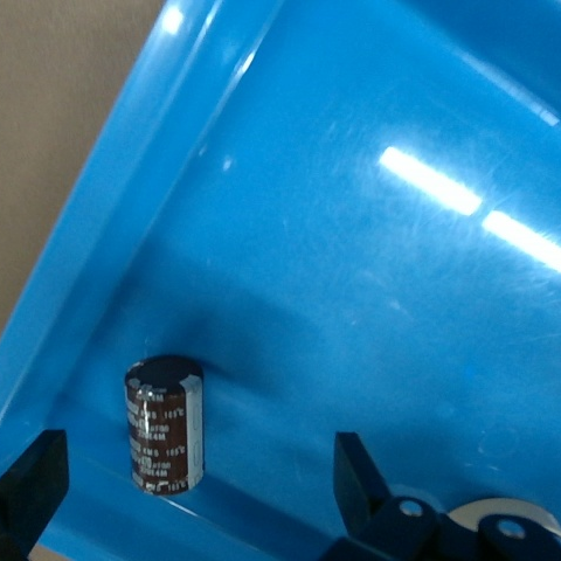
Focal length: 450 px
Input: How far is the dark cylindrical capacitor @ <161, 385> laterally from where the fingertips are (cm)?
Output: Left: 1.4cm
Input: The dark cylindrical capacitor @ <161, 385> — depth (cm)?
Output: 16.2cm
